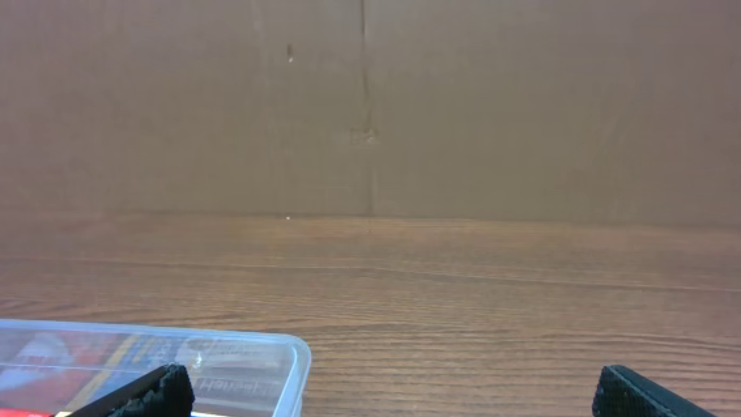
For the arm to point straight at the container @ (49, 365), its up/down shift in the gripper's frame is 4.7 inches down.
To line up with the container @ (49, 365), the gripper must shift left.
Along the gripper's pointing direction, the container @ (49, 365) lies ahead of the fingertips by 5.4 inches.
